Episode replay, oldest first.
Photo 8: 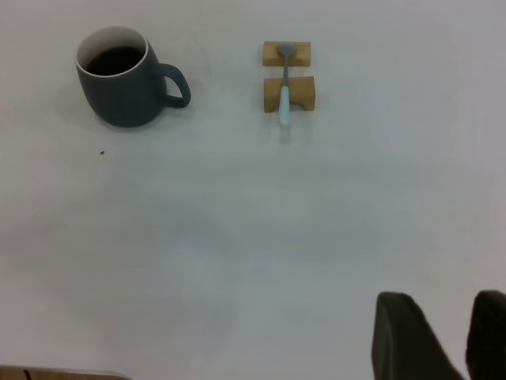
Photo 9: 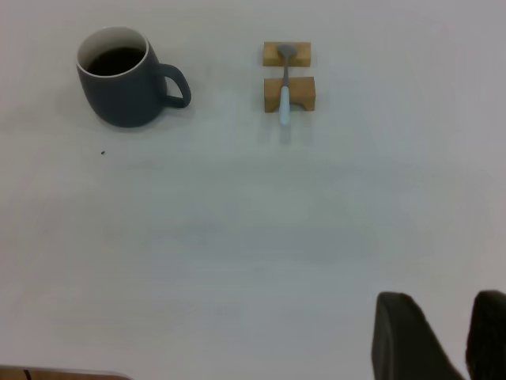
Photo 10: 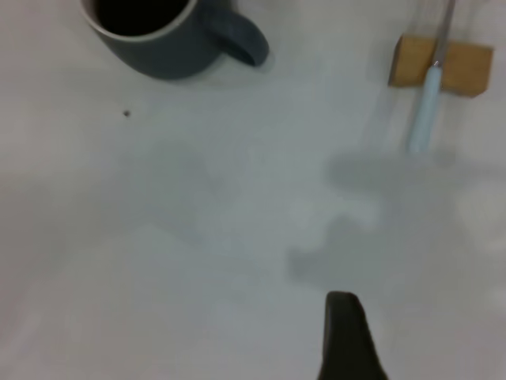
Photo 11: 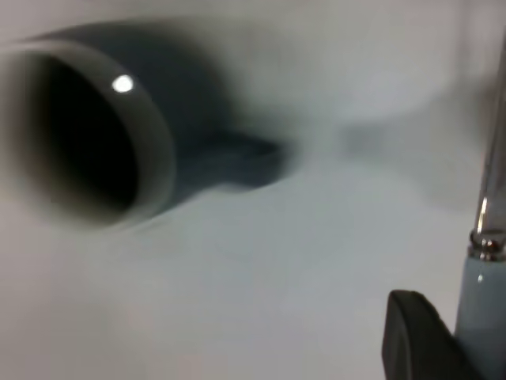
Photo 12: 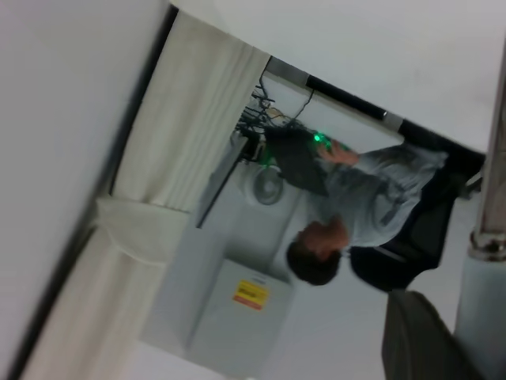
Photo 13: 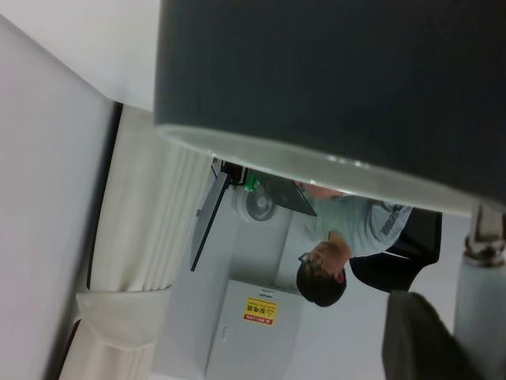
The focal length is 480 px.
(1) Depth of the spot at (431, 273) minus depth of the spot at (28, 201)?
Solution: ~95.0 inches
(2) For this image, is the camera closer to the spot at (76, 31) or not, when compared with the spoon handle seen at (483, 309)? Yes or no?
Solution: no
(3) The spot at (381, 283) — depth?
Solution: ~105.2 inches
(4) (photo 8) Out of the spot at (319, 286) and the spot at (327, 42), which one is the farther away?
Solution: the spot at (327, 42)
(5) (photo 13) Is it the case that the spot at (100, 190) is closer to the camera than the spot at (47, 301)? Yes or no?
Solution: no
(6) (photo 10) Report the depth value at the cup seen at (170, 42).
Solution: ~12.3 inches
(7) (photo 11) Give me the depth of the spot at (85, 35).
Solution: ~10.7 inches
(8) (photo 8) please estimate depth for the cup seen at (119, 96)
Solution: ~21.0 inches
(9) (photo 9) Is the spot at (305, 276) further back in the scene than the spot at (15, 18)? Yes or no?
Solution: no
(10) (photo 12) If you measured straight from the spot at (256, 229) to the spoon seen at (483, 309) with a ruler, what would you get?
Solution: ~135.6 inches
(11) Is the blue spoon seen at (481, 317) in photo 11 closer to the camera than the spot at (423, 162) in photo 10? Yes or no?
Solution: yes
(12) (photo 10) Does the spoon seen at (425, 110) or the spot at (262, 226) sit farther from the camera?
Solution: the spot at (262, 226)
